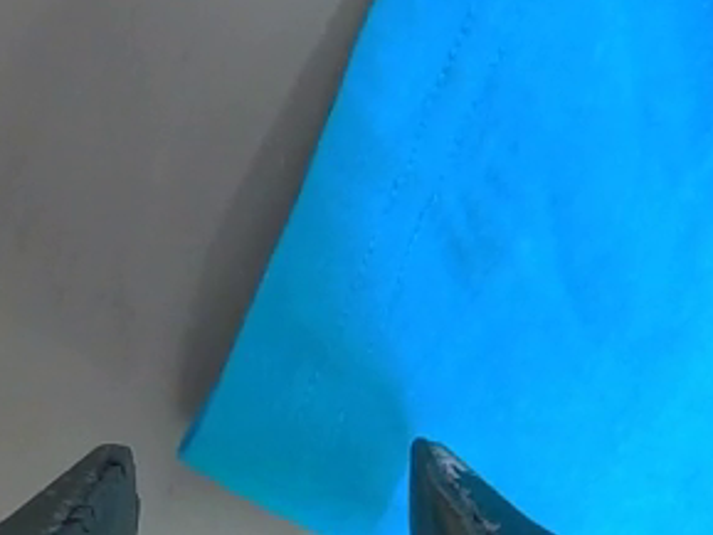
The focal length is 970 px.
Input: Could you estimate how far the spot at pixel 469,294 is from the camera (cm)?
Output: Approximately 16.1 cm.
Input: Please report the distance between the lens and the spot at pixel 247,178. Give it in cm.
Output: Estimated at 15.8 cm.
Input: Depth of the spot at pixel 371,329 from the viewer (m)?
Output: I'd say 0.157 m.
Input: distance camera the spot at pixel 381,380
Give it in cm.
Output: Maybe 15.8 cm.
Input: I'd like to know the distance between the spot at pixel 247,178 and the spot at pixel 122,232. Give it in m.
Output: It's about 0.022 m.
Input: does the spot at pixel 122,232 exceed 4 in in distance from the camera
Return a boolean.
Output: true
